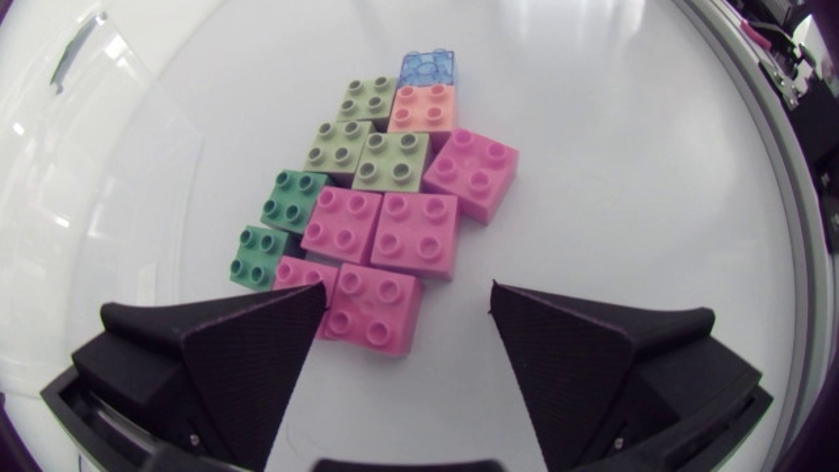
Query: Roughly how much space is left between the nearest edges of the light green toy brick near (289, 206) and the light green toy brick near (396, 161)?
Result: Around 1.5cm.
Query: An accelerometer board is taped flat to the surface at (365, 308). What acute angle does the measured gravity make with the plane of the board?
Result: Around 87 deg.
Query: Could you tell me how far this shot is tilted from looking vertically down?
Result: Around 22 deg.
